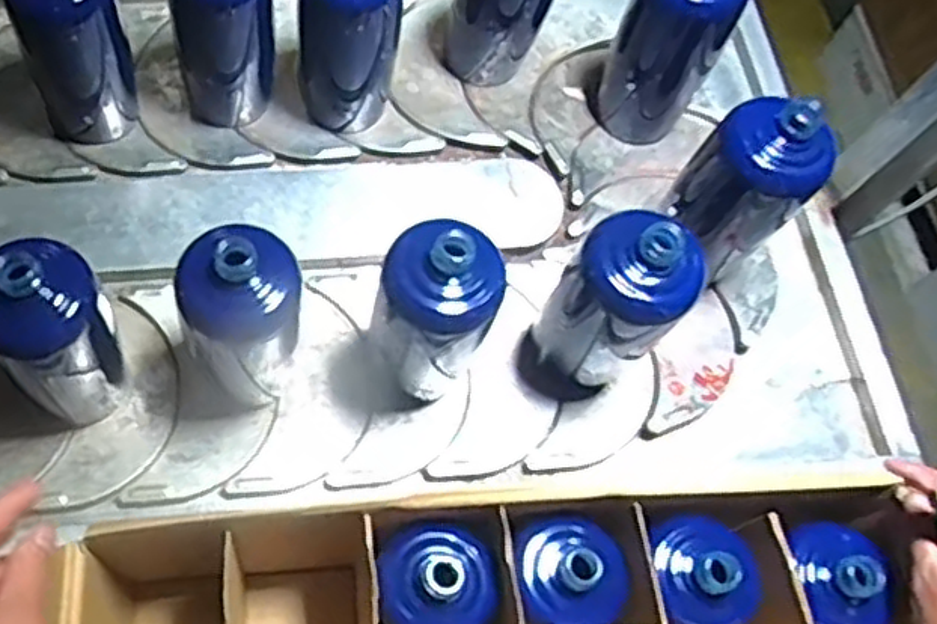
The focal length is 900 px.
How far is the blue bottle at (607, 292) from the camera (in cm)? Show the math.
Edges: (686, 228), (540, 384)
Physical span ~ 15.3 cm
Span in the image = sqrt((686 - 540)**2 + (384 - 228)**2) = 214 px
Depth = focal length * physical span / span in the image = 900 * 15.3 / 214 = 64.3 cm
